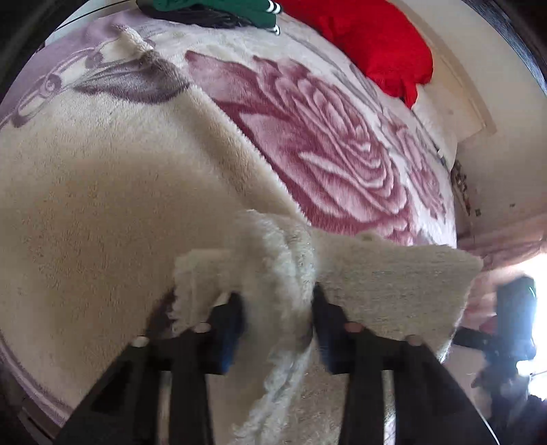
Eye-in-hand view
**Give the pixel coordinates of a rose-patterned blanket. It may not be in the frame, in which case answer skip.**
324,144

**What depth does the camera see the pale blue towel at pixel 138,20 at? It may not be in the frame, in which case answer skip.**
skip

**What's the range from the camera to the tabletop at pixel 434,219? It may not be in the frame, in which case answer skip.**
skip

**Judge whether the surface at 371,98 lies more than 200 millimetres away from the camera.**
Yes.

